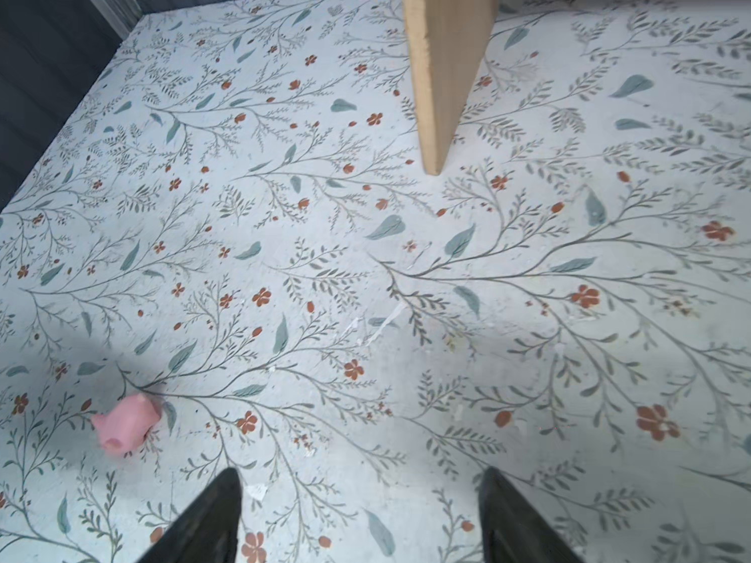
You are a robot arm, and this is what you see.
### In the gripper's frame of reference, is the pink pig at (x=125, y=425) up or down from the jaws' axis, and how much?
4.3 in down

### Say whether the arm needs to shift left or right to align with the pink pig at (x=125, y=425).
Left

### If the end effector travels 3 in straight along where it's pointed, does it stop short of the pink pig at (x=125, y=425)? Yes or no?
Yes

